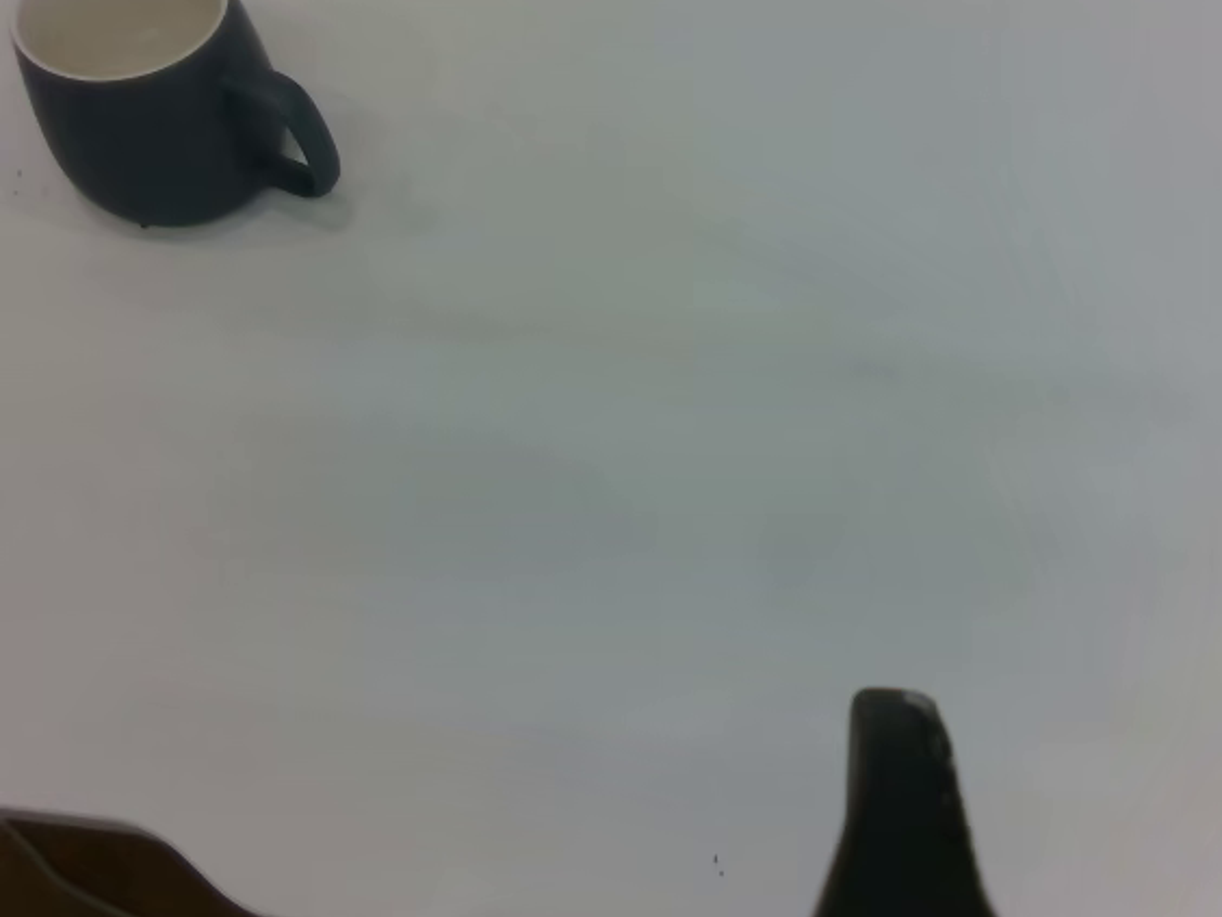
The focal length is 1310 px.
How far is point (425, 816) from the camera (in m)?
0.451
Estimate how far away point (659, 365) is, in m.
0.542
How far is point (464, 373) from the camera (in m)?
0.536
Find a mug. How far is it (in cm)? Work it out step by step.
Position in the image: (165, 111)
Opposite edges: (60, 164), (254, 34)
Size in the image = sqrt((254 - 60)^2 + (164 - 34)^2) = 234 px
Physical size ≈ 9.5 cm
Depth = focal length * physical size / size in the image = 1310 * 9.5 / 234 = 53.2 cm
